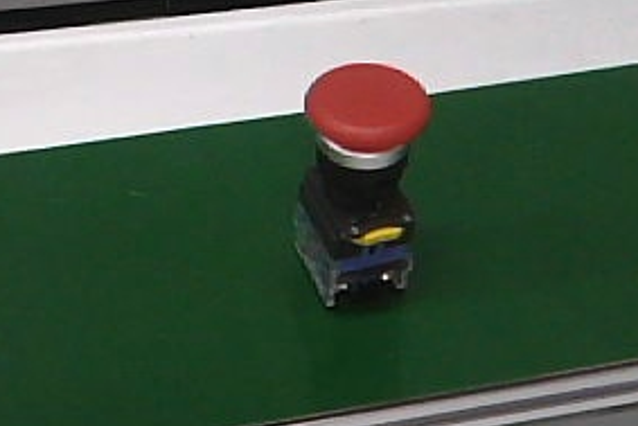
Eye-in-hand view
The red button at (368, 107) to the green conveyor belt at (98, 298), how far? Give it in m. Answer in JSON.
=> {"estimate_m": 0.12}
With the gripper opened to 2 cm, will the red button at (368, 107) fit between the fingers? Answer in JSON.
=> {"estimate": false}
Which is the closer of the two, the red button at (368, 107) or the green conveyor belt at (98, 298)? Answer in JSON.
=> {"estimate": "red button"}
